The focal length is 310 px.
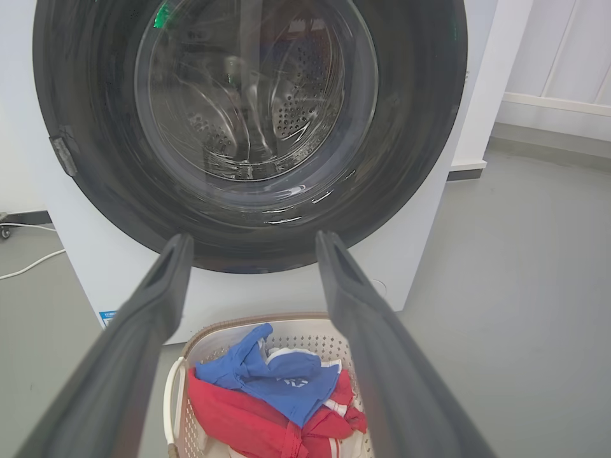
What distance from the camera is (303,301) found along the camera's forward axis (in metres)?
0.615

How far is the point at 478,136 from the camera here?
1.235 m

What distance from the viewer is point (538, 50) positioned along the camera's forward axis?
58.43 inches

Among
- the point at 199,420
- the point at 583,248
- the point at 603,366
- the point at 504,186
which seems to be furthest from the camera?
the point at 504,186

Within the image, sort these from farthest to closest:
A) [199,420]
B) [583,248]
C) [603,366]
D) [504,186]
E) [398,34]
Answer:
[504,186], [583,248], [603,366], [199,420], [398,34]

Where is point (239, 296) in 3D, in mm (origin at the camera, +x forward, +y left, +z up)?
(564, 122, -122)

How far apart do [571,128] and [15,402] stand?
2.287m

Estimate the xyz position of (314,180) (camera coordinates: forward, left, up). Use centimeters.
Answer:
(48.2, -1.1, 7.3)

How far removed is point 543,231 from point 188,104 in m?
1.109

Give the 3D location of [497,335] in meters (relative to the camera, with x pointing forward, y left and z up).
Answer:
(0.717, -0.407, -0.228)

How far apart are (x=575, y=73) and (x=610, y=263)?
3.421 feet

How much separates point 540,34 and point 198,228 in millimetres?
1799

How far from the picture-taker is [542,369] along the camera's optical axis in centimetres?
65.2

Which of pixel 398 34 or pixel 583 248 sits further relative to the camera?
pixel 583 248

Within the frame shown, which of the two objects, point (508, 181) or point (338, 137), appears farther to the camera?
point (508, 181)

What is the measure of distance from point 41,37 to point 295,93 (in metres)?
0.297

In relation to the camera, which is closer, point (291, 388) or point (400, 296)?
point (291, 388)

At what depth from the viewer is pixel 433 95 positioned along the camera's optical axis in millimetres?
393

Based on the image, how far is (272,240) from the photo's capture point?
46.5 cm

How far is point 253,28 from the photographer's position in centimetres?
36.7

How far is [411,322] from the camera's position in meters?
0.730

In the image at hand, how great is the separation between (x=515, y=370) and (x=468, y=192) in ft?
2.447

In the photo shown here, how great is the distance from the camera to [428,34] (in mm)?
354
